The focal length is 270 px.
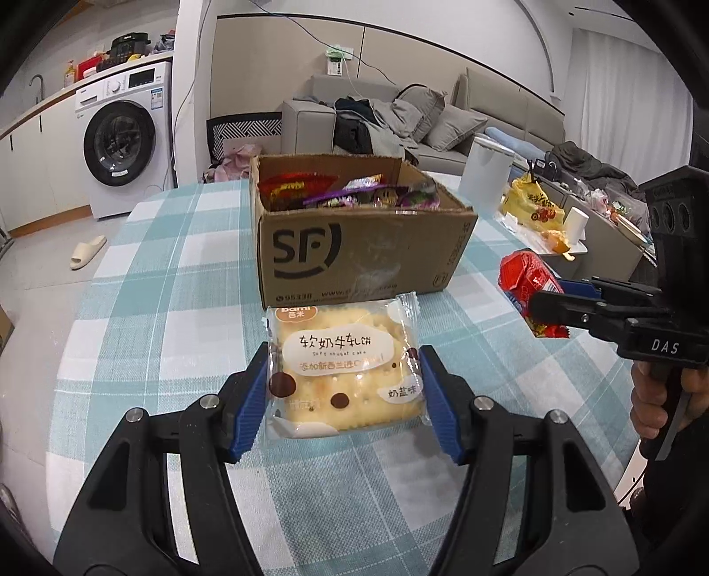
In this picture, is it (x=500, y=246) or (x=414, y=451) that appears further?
(x=500, y=246)

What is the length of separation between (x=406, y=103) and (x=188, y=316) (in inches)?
95.81

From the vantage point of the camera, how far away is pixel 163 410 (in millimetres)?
200

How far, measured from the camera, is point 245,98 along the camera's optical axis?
2.044 meters

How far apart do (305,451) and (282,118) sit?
2497 mm

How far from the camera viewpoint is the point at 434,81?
2.325 metres

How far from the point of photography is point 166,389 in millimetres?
218

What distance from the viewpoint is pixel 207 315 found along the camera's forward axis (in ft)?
1.004

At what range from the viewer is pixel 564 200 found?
1.245 meters

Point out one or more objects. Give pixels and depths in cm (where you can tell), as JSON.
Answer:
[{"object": "checked tablecloth", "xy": [177, 288], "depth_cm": 33.0}, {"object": "white cup", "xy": [576, 226], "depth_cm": 98.2}, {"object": "red packet", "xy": [524, 276], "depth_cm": 13.1}, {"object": "white cylindrical bin", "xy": [485, 175], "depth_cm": 90.8}, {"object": "washing machine", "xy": [126, 137]}, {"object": "sofa", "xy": [303, 129], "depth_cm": 139.5}]

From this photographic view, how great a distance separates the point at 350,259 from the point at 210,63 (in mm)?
2592

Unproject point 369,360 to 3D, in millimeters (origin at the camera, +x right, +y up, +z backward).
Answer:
(10, -35, -114)

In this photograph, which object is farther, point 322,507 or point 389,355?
point 322,507

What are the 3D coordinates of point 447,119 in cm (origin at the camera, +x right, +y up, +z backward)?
(93.1, 145.4, -207.8)

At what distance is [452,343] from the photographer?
318 mm

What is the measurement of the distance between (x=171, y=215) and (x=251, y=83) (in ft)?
7.520

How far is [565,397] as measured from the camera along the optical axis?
0.256 metres

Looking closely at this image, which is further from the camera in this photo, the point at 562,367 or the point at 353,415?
the point at 562,367
